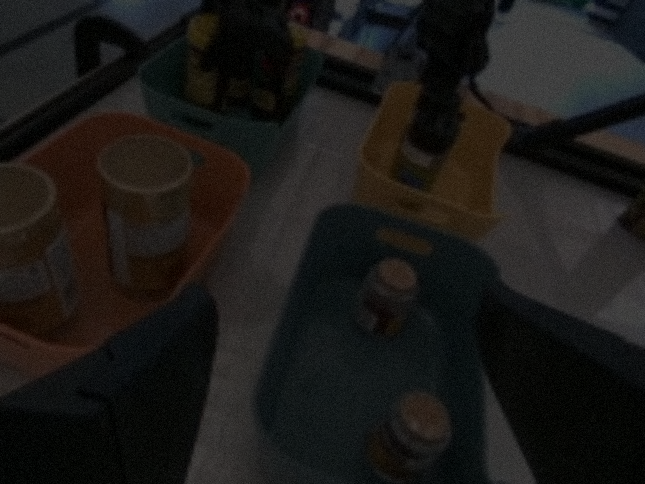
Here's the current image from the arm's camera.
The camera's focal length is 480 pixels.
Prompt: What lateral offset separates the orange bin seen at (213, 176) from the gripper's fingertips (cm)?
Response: Left: 8.5 centimetres.

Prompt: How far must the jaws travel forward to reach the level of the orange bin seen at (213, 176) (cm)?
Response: 28.8 centimetres.

